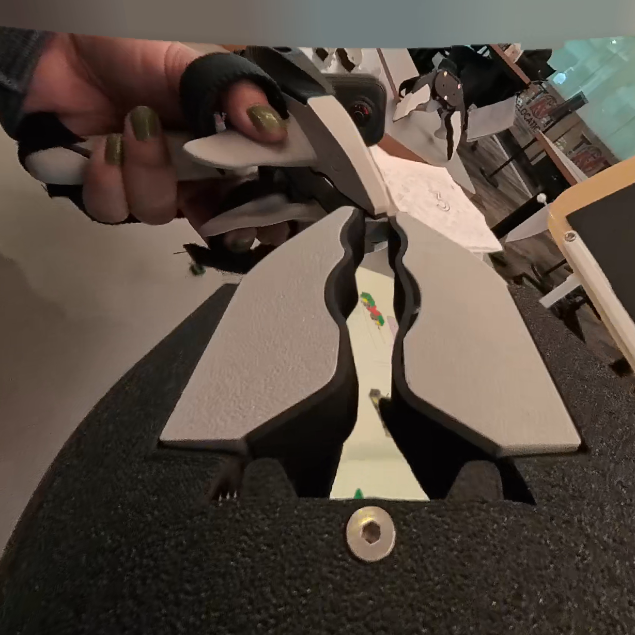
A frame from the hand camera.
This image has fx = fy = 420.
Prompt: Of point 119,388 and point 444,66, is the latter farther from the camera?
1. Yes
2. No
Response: 1. Yes

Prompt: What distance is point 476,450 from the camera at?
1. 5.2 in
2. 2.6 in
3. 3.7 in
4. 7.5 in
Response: 2. 2.6 in

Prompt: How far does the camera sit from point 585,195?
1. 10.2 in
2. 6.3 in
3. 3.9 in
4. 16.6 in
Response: 4. 16.6 in

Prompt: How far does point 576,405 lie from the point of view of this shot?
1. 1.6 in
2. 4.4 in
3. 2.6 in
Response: 3. 2.6 in

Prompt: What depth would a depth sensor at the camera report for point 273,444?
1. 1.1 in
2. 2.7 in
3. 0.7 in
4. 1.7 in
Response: 2. 2.7 in

